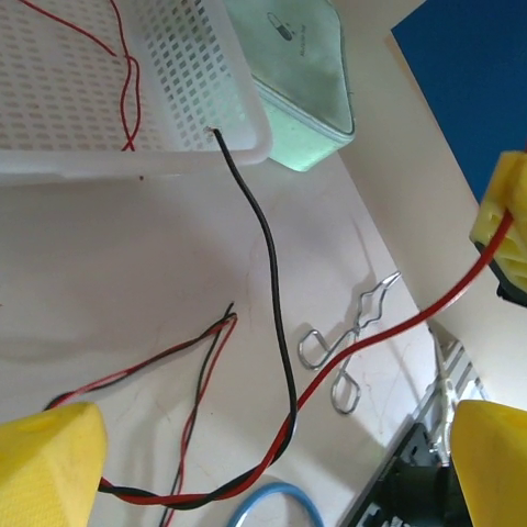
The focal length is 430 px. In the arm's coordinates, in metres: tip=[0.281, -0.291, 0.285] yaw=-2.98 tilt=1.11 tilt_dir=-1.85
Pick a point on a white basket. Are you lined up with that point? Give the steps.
White basket: pixel (94, 167)
Going straight down, the gripper lands at: (4, 469)
Error right in the image ~ -0.014 m (measured parallel to the ground, though from here the point appears right of the landing spot)
Error up in the image ~ 0.167 m
Image right, in the arm's axes = (cos(yaw), sin(yaw)) = (cos(-2.98), sin(-2.98)) = (-0.987, -0.161)
Image up, in the arm's axes = (-sin(yaw), cos(yaw)) = (0.161, -0.987)
Move = error right * image right + error up * image up = -0.014 * (-0.987, -0.161) + 0.167 * (0.161, -0.987) = (0.041, -0.163) m
New position = tip + move = (0.281, -0.291) + (0.041, -0.163) = (0.322, -0.454) m
Length of the move = sqrt(0.041**2 + (-0.163)**2) = 0.168 m
Lined up (within 0.02 m)? 0.168 >= 0.02, so no
